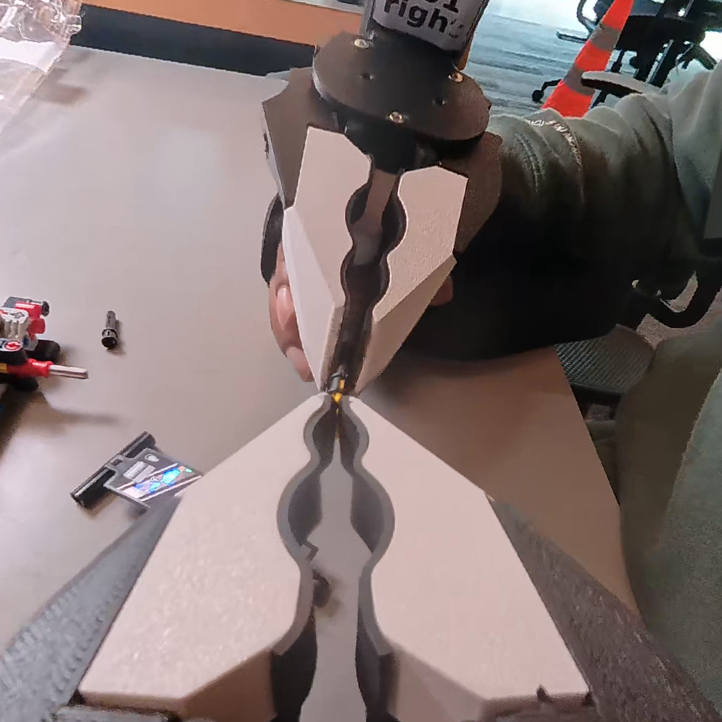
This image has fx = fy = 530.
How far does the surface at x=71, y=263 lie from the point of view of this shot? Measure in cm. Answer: 31.4 cm
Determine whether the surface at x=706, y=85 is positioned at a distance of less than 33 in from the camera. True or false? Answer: True
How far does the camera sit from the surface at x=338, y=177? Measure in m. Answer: 0.203 m
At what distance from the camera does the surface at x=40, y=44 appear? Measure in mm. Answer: 476 mm
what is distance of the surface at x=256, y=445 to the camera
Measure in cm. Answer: 10.8 cm
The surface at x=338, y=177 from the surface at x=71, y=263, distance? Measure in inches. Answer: 7.6 in
